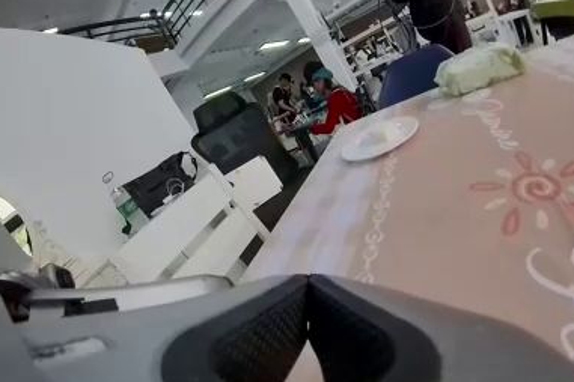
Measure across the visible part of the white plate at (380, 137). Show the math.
True size ≈ 15.3 cm
Edges: (342, 158), (417, 121)
Size in pixels = sqrt((417 - 342)^2 + (158 - 121)^2) = 84 px
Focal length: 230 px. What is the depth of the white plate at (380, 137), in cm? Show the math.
Depth = focal length * true size / size in pixels = 230 * 15.3 / 84 = 41.9 cm
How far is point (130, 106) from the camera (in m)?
1.44
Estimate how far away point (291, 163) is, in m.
1.42
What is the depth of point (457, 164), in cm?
23.2
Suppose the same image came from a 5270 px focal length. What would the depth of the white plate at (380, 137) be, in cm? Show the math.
Depth = focal length * true size / size in pixels = 5270 * 15.3 / 84 = 959.9 cm
